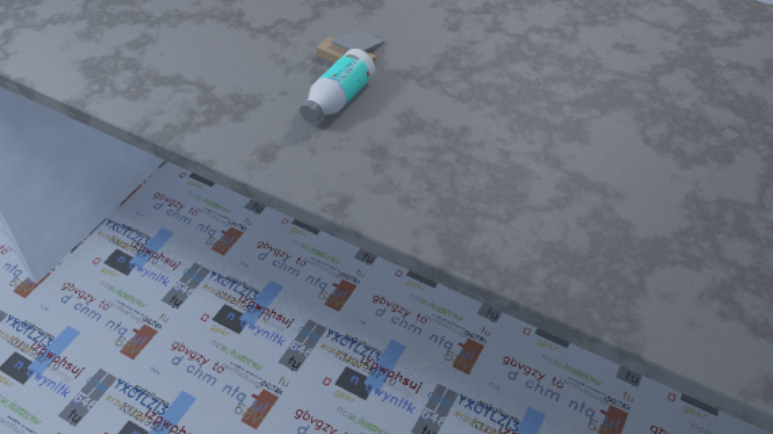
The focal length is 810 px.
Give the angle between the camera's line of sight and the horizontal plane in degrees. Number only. 50
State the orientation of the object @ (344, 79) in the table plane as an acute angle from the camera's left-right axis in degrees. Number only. 58
